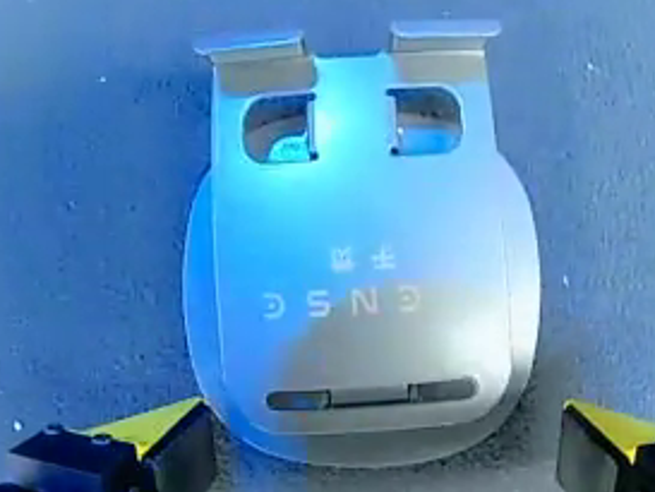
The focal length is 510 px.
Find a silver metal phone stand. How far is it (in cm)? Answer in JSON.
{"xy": [363, 267], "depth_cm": 9.8}
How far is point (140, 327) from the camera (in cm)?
11.3
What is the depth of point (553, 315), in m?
0.118
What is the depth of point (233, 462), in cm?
11.2
